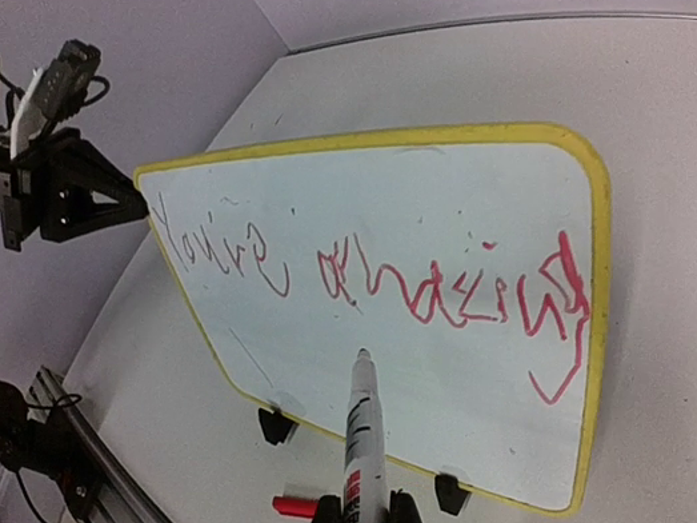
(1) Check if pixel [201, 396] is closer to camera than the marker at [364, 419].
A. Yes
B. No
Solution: B
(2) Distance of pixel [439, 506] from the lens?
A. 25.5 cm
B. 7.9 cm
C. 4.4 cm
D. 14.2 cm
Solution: A
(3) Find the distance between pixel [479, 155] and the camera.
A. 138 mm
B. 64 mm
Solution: A
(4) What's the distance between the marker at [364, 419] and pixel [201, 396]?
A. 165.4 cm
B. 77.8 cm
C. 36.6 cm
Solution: C
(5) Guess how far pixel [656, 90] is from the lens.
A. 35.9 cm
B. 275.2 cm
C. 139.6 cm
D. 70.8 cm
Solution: A
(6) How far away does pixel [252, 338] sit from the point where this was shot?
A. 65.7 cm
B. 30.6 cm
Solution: B
